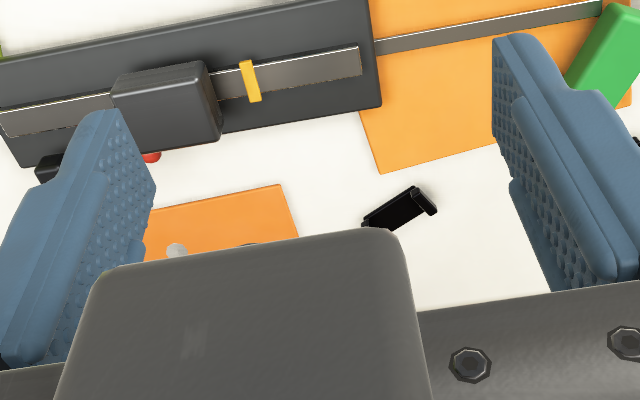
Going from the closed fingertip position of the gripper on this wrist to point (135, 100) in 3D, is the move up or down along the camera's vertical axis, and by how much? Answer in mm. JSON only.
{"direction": "up", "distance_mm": 36}

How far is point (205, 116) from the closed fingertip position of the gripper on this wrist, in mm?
206

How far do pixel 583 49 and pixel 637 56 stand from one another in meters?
0.031

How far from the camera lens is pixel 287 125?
41.5cm

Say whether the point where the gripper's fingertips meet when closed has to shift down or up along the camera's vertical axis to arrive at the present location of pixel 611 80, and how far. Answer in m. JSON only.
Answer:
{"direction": "up", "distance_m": 0.053}

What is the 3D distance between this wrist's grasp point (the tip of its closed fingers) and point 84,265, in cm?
6.8

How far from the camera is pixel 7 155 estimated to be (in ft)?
1.401

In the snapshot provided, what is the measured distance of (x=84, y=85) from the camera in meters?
0.379

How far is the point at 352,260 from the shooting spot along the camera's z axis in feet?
0.175

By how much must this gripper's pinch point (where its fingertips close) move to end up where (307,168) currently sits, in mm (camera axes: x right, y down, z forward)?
(-7, -2, 281)

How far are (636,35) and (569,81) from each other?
0.149 ft

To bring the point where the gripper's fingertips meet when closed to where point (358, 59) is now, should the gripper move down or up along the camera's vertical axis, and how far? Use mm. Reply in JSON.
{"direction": "up", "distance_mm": 65}

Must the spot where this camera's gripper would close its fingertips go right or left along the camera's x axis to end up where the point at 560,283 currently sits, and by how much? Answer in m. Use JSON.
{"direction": "right", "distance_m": 0.049}

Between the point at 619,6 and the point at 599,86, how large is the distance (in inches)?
1.89

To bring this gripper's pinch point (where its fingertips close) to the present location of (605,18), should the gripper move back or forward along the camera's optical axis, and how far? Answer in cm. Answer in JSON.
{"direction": "forward", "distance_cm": 19.7}

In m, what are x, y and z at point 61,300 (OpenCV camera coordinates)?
(-0.047, 0.018, 0.106)

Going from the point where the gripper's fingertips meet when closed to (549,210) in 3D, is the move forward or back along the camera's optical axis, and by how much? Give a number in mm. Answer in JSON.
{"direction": "back", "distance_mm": 39}

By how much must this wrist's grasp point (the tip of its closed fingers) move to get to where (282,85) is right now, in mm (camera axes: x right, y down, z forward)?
(-21, -51, 216)

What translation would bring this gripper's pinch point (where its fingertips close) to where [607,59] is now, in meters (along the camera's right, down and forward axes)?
(0.177, -0.063, 0.200)

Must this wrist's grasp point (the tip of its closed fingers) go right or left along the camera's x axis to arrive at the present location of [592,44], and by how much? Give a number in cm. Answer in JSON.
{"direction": "right", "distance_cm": 17.0}
